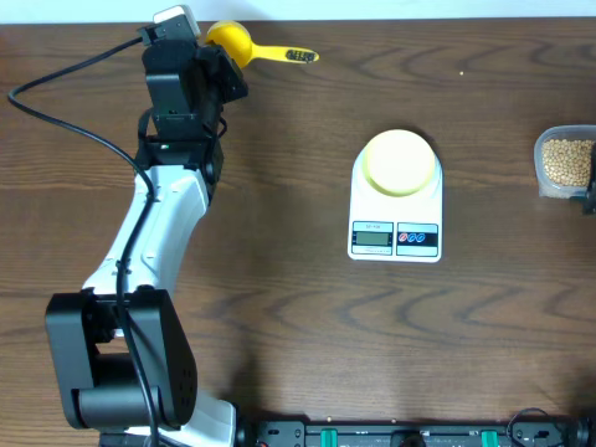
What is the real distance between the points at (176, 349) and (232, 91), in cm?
39.0
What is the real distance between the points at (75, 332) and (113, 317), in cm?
3.7
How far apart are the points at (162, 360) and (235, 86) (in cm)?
40.9
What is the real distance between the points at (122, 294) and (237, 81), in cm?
36.9
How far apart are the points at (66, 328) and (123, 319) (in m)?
0.046
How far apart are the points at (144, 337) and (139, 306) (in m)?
0.025
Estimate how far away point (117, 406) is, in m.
0.456
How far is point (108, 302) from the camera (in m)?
0.460
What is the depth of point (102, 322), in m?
0.477
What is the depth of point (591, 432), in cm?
69.3
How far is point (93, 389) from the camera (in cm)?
45.7
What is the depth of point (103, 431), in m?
0.487
